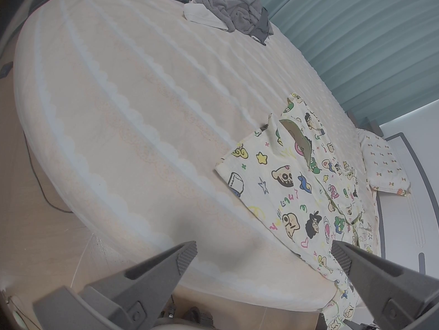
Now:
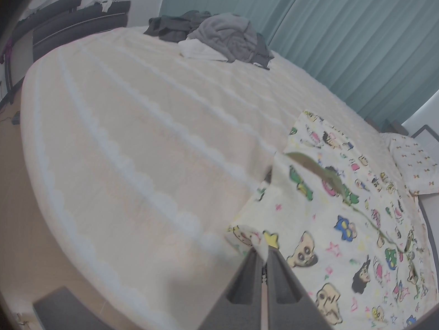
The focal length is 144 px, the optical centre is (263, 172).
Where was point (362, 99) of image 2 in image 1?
[348, 93]
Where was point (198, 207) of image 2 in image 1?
[193, 157]
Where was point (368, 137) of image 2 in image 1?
[343, 129]
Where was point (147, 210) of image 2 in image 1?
[154, 155]
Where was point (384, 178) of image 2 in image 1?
[345, 166]
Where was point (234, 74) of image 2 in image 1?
[232, 45]
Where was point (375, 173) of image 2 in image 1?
[339, 160]
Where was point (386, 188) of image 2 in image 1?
[346, 174]
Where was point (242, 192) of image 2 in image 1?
[227, 151]
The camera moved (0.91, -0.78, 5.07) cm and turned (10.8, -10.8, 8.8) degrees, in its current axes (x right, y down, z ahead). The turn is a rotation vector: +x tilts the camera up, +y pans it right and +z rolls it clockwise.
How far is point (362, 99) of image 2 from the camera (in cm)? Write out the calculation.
Match in image 1: (348, 93)
Lens distortion: too large to triangulate
Estimated depth: about 122.3 cm
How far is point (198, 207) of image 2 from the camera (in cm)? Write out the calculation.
Match in image 1: (193, 157)
Lens distortion: too large to triangulate
Estimated depth: about 12.3 cm
